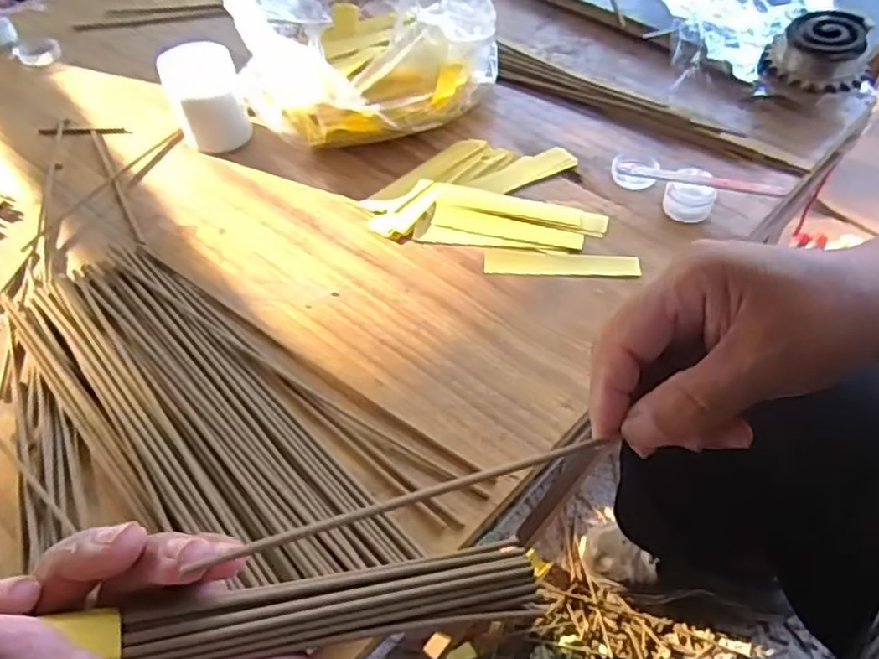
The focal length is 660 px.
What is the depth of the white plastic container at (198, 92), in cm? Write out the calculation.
Edge pixels: (187, 43), (222, 156)
Real span ≈ 9.8 cm
Apparent span = √((222 − 187)² + (156 − 43)²) = 118 px
Distance = focal length × real span ÷ apparent span = 660 × 9.8 ÷ 118 = 54.8 cm
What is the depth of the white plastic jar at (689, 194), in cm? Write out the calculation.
Edge pixels: (662, 197), (717, 197)
Real span ≈ 4.2 cm
Apparent span = 717 − 662 = 55 px
Distance = focal length × real span ÷ apparent span = 660 × 4.2 ÷ 55 = 50.4 cm
